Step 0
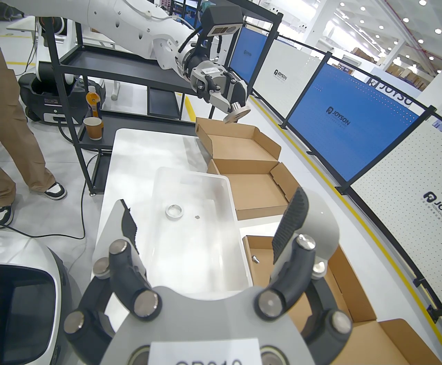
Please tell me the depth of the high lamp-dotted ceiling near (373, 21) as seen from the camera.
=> approximately 234.1 centimeters
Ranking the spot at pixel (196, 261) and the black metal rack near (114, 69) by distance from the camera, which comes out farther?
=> the black metal rack near (114, 69)
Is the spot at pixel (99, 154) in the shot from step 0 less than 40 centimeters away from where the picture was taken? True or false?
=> false
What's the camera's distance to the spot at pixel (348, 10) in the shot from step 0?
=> approximately 260.3 centimeters
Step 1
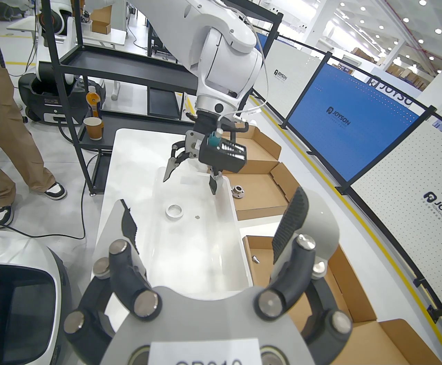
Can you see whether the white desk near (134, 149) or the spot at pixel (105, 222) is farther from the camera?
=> the white desk near (134, 149)
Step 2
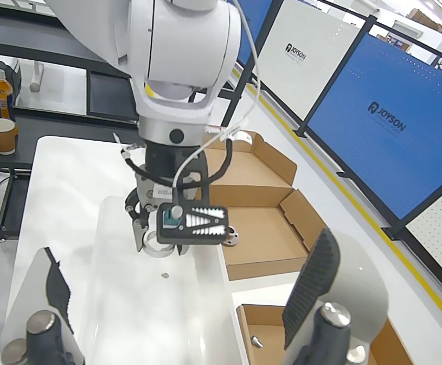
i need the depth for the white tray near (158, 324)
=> approximately 36.5 centimeters
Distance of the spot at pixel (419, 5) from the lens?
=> approximately 318.6 centimeters
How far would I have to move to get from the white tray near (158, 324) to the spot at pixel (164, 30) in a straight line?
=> approximately 37.1 centimeters
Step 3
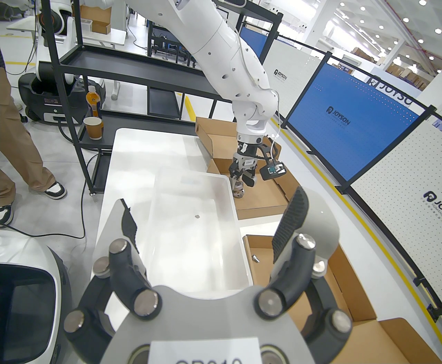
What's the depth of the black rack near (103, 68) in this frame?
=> approximately 61.7 centimeters
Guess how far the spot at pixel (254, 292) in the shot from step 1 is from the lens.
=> approximately 6.0 centimeters
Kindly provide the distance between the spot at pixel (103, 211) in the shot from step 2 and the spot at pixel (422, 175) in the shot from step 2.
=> approximately 216.9 centimeters
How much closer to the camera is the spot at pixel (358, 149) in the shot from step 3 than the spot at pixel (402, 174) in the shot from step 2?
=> 29.8 centimeters
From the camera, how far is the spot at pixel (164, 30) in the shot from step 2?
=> approximately 23.0 centimeters
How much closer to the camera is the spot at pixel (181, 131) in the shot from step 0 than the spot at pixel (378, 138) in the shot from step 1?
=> 52.5 centimeters
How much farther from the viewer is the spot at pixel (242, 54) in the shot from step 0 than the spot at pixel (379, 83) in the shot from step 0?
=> approximately 170.8 centimeters
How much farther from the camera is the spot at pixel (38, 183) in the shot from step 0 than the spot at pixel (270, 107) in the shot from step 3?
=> 41.2 centimeters
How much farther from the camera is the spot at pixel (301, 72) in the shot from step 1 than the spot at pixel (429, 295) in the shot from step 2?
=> 70.9 centimeters
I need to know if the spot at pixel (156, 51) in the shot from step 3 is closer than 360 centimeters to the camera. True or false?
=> true
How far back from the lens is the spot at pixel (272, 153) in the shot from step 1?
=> approximately 70.9 centimeters
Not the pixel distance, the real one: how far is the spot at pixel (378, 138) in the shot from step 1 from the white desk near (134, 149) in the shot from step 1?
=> approximately 220.1 centimeters
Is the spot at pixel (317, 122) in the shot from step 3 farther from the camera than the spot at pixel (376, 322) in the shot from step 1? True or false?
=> true
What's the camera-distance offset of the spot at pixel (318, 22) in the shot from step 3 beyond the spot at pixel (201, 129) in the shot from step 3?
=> approximately 220.0 centimeters
